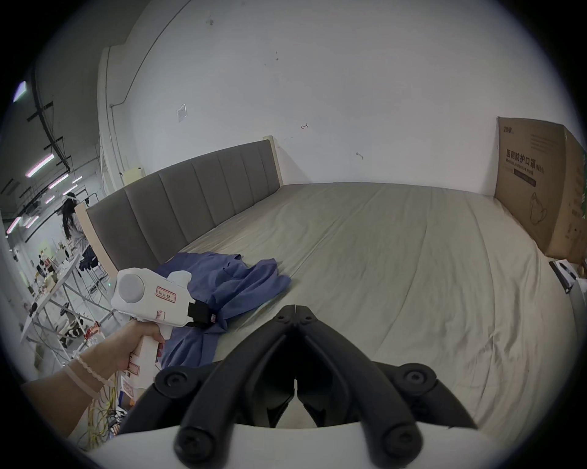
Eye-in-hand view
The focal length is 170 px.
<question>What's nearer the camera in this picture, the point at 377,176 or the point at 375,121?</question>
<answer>the point at 375,121</answer>
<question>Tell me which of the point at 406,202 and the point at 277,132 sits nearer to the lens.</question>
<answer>the point at 406,202</answer>
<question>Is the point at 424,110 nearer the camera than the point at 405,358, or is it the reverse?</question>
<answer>the point at 405,358</answer>
